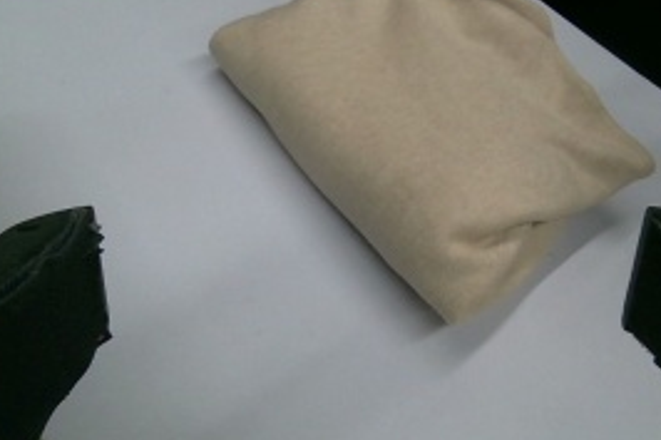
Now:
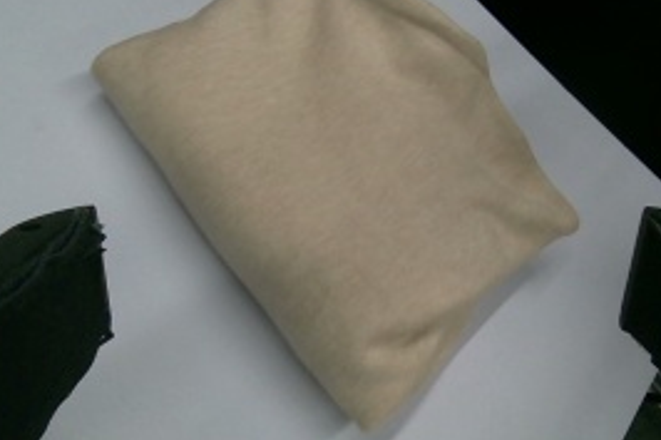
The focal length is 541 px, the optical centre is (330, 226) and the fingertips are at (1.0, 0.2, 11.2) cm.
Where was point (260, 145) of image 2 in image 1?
[349, 89]
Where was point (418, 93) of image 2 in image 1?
[488, 52]
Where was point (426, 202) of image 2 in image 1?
[499, 133]
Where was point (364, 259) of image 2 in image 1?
[444, 170]
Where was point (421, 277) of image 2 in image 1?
[497, 186]
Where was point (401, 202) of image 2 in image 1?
[475, 131]
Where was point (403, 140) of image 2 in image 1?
[476, 86]
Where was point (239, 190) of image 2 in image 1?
[333, 120]
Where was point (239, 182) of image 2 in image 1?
[333, 115]
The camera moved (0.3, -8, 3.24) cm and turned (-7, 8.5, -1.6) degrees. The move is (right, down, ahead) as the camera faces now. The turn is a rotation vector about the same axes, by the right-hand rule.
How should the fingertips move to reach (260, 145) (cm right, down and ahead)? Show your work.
Match in image 1: (349, 89)
Lens distortion: small
Without the rotation = (349, 89) rotated by (7, -8.5, 1.6) degrees = (272, 14)
Shift in y = 14 - 145 = -131 px
Pixels from centre = 14 - 226 = -212 px
Depth = (focal length · move down - pixels from centre · move ahead) / shift = (541 · (-8) - (-212) · 3.24) / (-131) = (-4328 - (-686.88)) / (-131) = -3641.12 / (-131) = 27.8 cm
Right of the camera = (x - centre x) · depth / focal length = (260 - 330) · 27.8 / 541 = -3.6 cm
Down from the camera = (y - centre y) · depth / focal length = (145 - 226) · 27.8 / 541 = -4.2 cm
From the fingertips = (right, down, depth) - fingertips = (-3.6, -4.2, 27.8) - (1.0, 0.2, 11.2) = (-4.6, -4.4, 16.6) cm
Would the fingertips close on that exact spot? no
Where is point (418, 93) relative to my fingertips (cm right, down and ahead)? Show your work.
Match in image 1: (488, 52)
Lens distortion: small
Without the rotation = (488, 52) rotated by (7, -8.5, 1.6) degrees = (415, -14)
Shift in y = -14 - 93 = -107 px
Pixels from centre = -14 - 226 = -240 px
Depth = (focal length · move down - pixels from centre · move ahead) / shift = (541 · (-8) - (-240) · 3.24) / (-107) = (-4328 - (-777.6)) / (-107) = -3550.4 / (-107) = 33.2 cm
Right of the camera = (x - centre x) · depth / focal length = (418 - 330) · 33.2 / 541 = 5.4 cm
Down from the camera = (y - centre y) · depth / focal length = (93 - 226) · 33.2 / 541 = -8.2 cm
From the fingertips = (right, down, depth) - fingertips = (5.4, -8.2, 33.2) - (1.0, 0.2, 11.2) = (4.4, -8.4, 22.0) cm
Would the fingertips close on that exact spot? no
